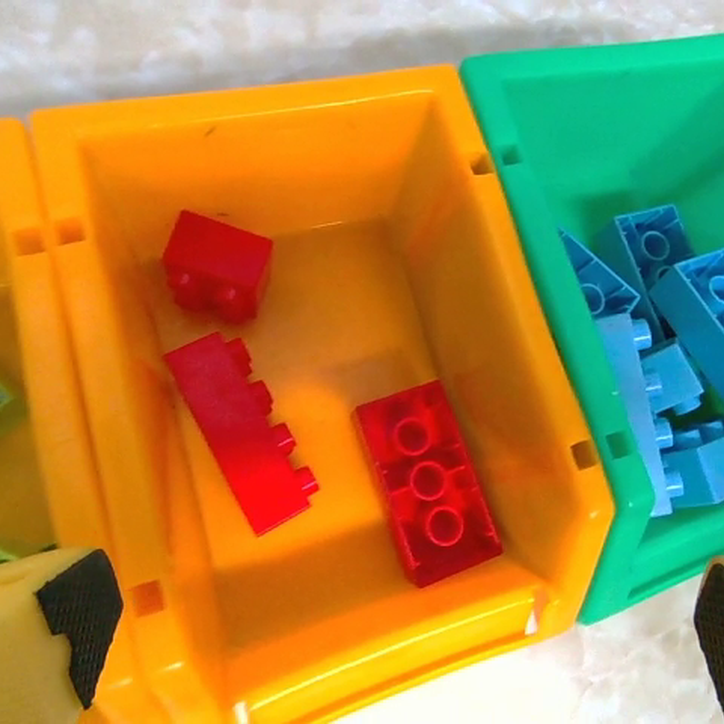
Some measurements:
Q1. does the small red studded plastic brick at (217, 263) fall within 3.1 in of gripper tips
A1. No.

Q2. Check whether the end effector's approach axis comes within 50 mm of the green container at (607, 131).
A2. No.

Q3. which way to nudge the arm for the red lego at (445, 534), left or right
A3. Right.

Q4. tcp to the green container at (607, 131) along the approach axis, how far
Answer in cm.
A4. 18.0 cm.

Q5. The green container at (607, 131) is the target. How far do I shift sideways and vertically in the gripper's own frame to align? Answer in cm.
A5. 7.9 cm right / 5.3 cm up.

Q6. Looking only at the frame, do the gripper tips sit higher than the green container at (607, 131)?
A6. No.

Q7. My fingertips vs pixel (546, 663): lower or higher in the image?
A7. Higher.

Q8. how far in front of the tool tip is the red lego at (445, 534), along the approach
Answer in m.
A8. 0.088 m.

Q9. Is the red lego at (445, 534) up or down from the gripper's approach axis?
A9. Down.

